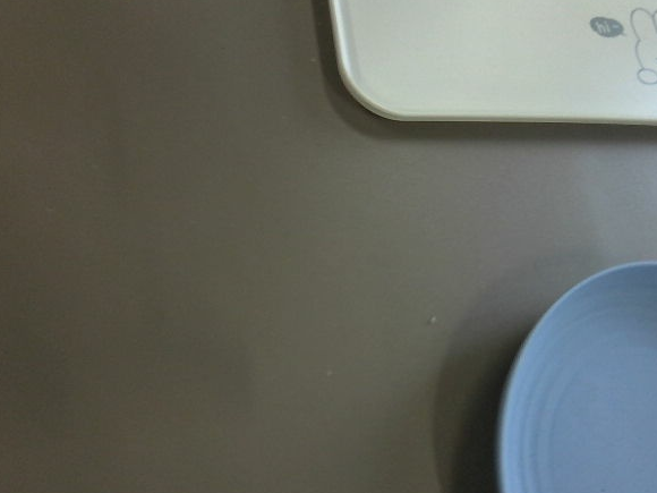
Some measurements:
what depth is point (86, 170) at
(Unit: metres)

about 0.257 meters

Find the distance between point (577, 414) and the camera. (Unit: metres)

about 0.277 meters

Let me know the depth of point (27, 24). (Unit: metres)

about 0.268 meters

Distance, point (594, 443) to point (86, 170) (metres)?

about 0.295 meters

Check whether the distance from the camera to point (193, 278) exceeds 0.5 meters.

nope

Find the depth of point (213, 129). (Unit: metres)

about 0.277 meters

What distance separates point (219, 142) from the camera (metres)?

about 0.276 meters

